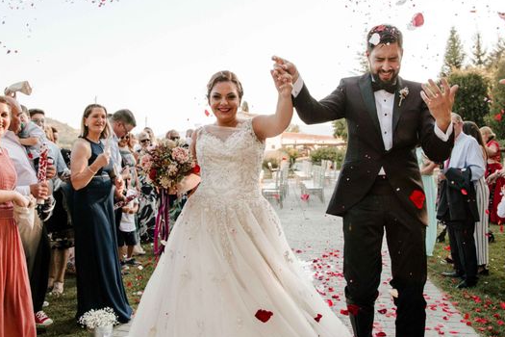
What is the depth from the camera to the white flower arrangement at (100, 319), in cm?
418.8
